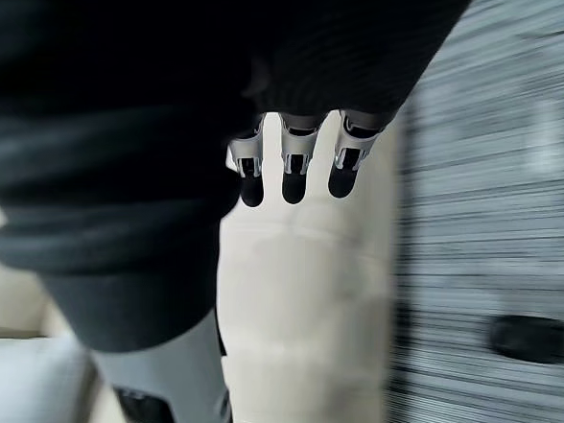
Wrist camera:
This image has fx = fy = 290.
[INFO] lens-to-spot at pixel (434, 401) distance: 19 inches
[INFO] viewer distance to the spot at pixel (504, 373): 17 inches
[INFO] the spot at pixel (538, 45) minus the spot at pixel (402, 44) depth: 19 inches
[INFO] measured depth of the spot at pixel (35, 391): 13 inches
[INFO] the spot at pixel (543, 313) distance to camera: 17 inches
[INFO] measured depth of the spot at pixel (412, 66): 3 inches
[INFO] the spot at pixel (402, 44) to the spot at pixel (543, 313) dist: 22 inches
